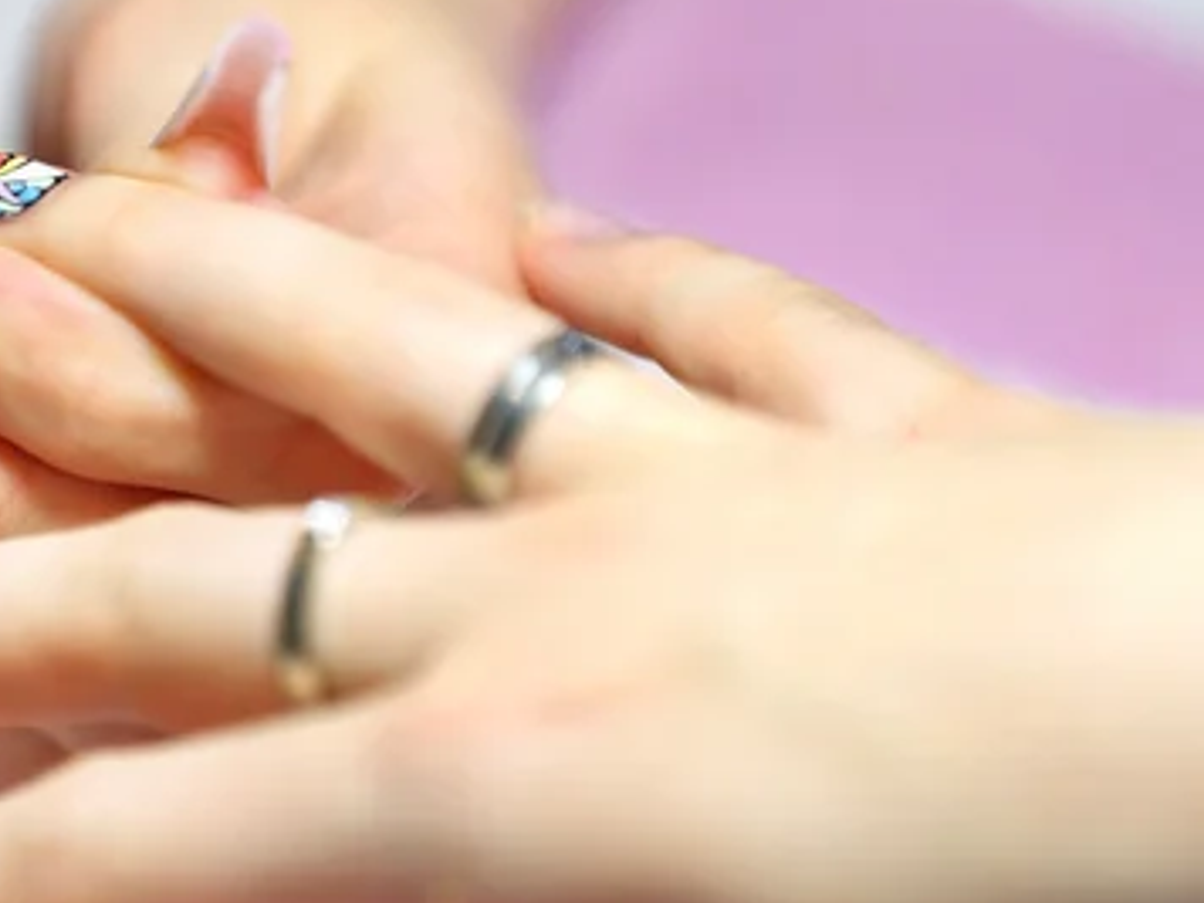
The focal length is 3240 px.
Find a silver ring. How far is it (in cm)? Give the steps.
Location: (302, 600)
Edge pixels: (292, 705), (326, 498)
Size in the image = √((326 − 292)² + (705 − 498)²) = 210 px
Physical size ≈ 1.9 cm
Depth = focal length × physical size ÷ size in the image = 3240 × 1.9 ÷ 210 = 29.3 cm
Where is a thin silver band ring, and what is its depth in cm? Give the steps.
Location: (519, 414)
Edge pixels: (465, 498), (573, 329)
Size in the image = √((573 − 465)² + (498 − 329)²) = 201 px
Physical size ≈ 1.9 cm
Depth = focal length × physical size ÷ size in the image = 3240 × 1.9 ÷ 201 = 30.6 cm
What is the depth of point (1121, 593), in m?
0.27
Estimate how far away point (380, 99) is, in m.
0.42
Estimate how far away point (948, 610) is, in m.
0.27
